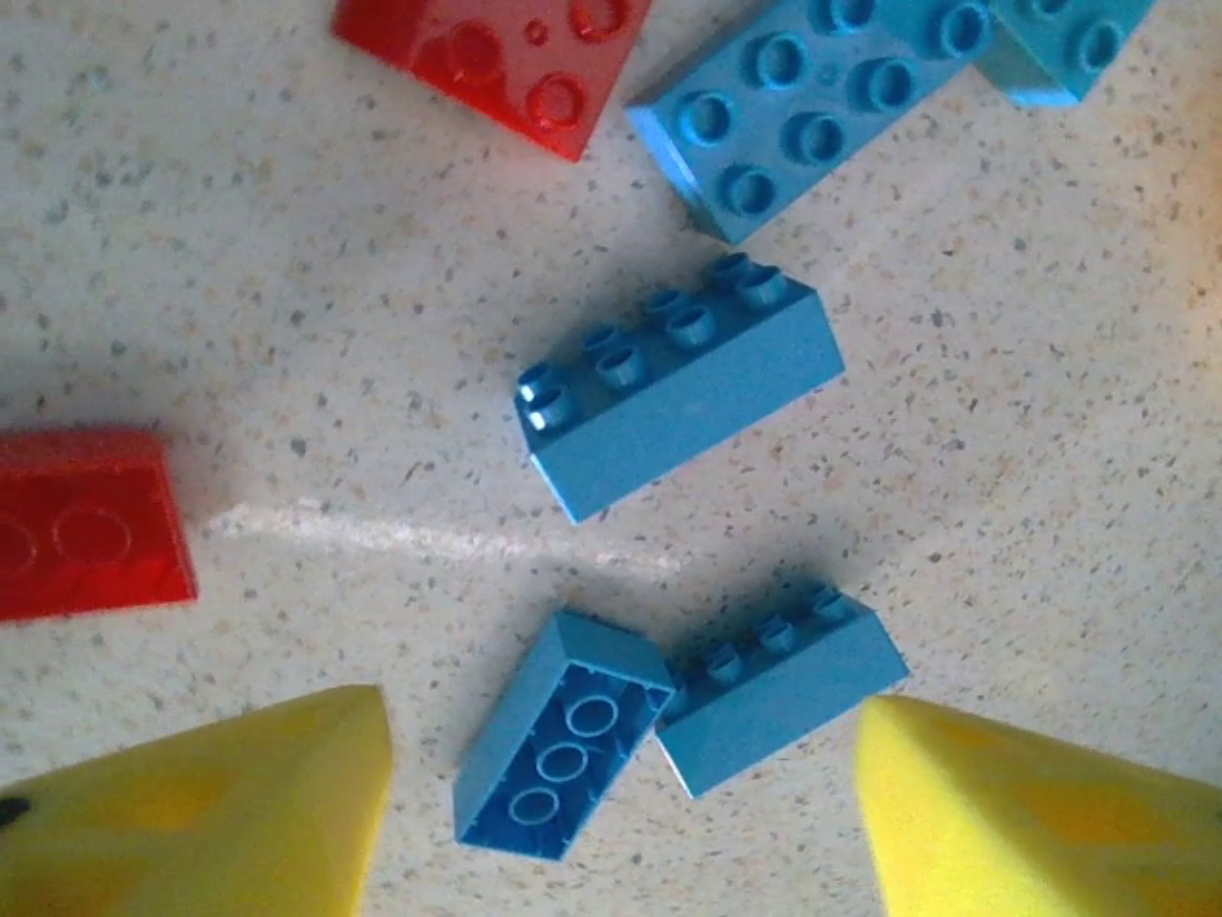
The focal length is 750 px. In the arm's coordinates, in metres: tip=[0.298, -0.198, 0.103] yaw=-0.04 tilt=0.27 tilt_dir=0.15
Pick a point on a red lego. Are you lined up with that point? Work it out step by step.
Red lego: pixel (90, 530)
Spot straight below the gripper: (518, 447)
Offset right in the picture ~ -0.084 m
Offset up in the picture ~ 0.000 m
Picture right, in the arm's axes = (cos(yaw), sin(yaw)) = (cos(-0.04), sin(-0.04)) = (0.999, -0.040)
Picture up, in the arm's axes = (-sin(yaw), cos(yaw)) = (0.040, 0.999)
Move = offset right * picture right + offset up * picture up = -0.084 * (0.999, -0.040) + 0.000 * (0.040, 0.999) = (-0.084, 0.003) m
New position = tip + move = (0.298, -0.198) + (-0.084, 0.003) = (0.214, -0.195) m
Distance to move = sqrt((-0.084)**2 + 0.003**2) = 0.084 m
Lined up (within 0.02 m)? 0.084 >= 0.02, so no
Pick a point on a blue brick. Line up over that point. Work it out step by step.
Blue brick: pixel (587, 696)
Spot straight below the gripper: (518, 447)
Offset right in the picture ~ 0.010 m
Offset up in the picture ~ -0.057 m
Picture right, in the arm's axes = (cos(yaw), sin(yaw)) = (cos(-0.04), sin(-0.04)) = (0.999, -0.040)
Picture up, in the arm's axes = (-sin(yaw), cos(yaw)) = (0.040, 0.999)
Move = offset right * picture right + offset up * picture up = 0.010 * (0.999, -0.040) + (-0.057) * (0.040, 0.999) = (0.008, -0.057) m
New position = tip + move = (0.298, -0.198) + (0.008, -0.057) = (0.306, -0.255) m
Distance to move = sqrt(0.008**2 + (-0.057)**2) = 0.058 m
Already lined up (within 0.02 m)? 0.058 >= 0.02, so no
